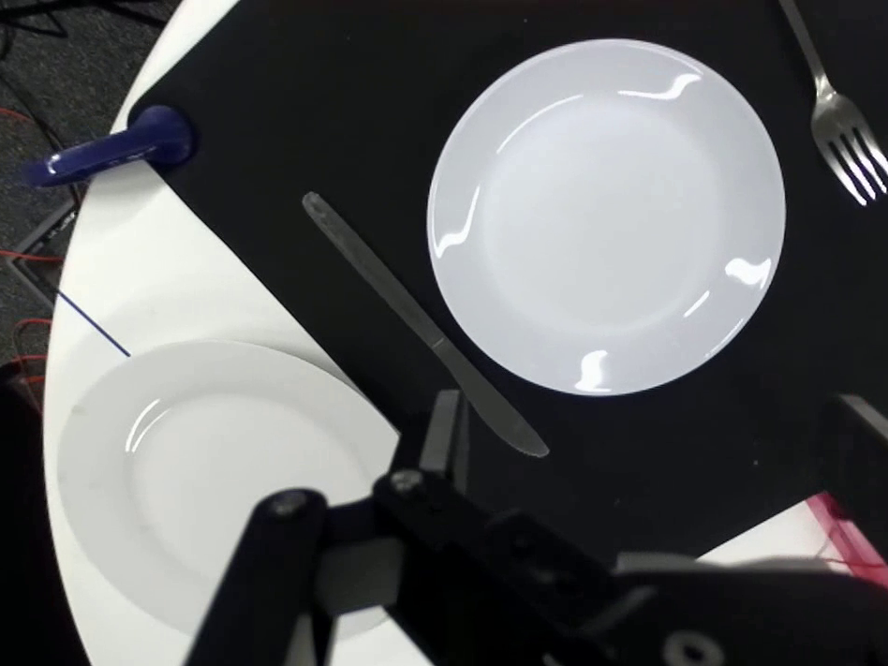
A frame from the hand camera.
Planning a pinch grasp on the plate: how wide is it?
A: 0.193 metres B: 0.127 metres
Answer: A
Distance between the fork at (826, 98) and the knife at (436, 337) please
A: 0.506 metres B: 0.251 metres C: 0.124 metres
Answer: B
which is nearer, the knife or the fork
A: the fork B: the knife
Answer: A
